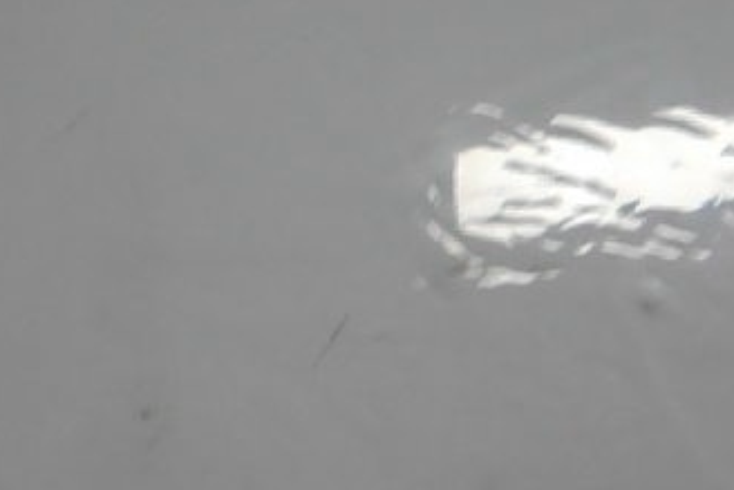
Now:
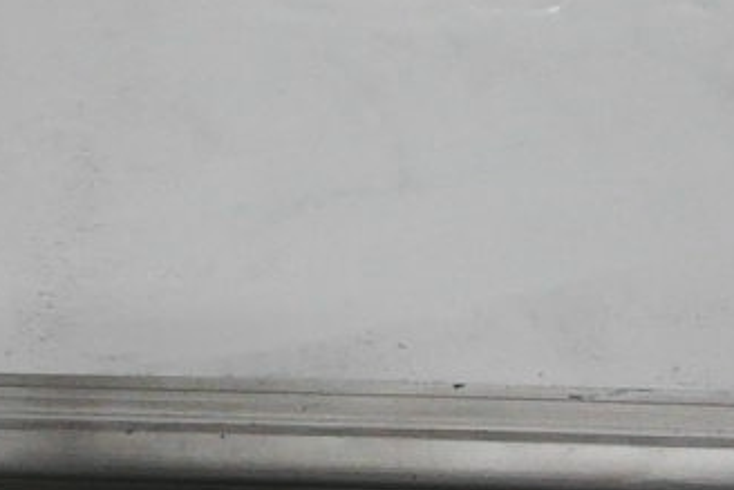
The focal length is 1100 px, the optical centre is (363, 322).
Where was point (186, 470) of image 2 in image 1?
out of view
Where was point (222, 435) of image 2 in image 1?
out of view
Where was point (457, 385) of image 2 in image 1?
out of view
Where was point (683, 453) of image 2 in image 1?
out of view
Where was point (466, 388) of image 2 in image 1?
out of view
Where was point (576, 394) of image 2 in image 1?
out of view
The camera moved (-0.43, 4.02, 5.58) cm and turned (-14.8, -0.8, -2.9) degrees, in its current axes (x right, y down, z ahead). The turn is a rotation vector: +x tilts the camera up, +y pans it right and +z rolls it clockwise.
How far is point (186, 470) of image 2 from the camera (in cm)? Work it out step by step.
Same point in image 1: out of view, so can't triangulate
Depth by eye ≈ 21.6 cm
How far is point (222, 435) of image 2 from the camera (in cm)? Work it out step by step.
Same point in image 1: out of view, so can't triangulate
Depth by eye ≈ 21.8 cm
